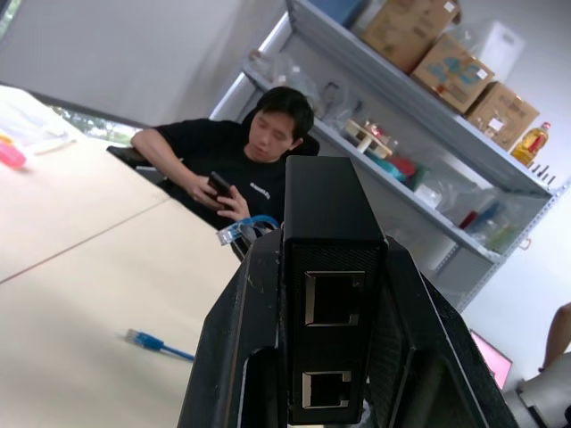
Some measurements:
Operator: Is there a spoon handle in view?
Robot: No
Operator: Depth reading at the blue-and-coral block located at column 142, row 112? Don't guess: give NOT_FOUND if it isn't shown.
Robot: NOT_FOUND
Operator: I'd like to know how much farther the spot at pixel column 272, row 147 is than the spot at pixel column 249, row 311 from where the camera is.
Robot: About 117.6cm
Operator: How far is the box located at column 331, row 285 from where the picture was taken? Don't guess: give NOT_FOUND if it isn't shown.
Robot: About 7.4cm
